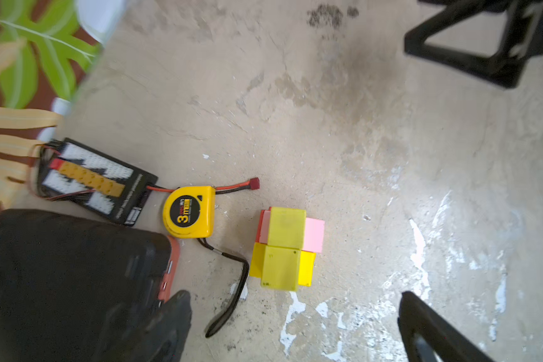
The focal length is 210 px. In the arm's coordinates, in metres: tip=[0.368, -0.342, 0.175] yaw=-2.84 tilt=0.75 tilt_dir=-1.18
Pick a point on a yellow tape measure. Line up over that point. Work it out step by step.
Yellow tape measure: at (189, 213)
Going straight down, the gripper lands at: (302, 277)
Offset right in the image ≈ -0.131 m
Offset up in the image ≈ 0.062 m
Image right, in the arm's axes = (cos(yaw), sin(yaw)) = (cos(-2.84), sin(-2.84)) = (-0.955, -0.297)
Image up, in the arm's axes = (-sin(yaw), cos(yaw)) = (0.297, -0.955)
Move = offset right × image right + offset up × image up = -0.131 × (-0.955, -0.297) + 0.062 × (0.297, -0.955) = (0.144, -0.020) m
Target = tip + move = (0.368, -0.342) + (0.144, -0.020) = (0.512, -0.362) m
Distance to move = √(0.144² + (-0.020)²) = 0.145 m
Already lined up (within 0.02 m)? 0.145 ≥ 0.02, so no
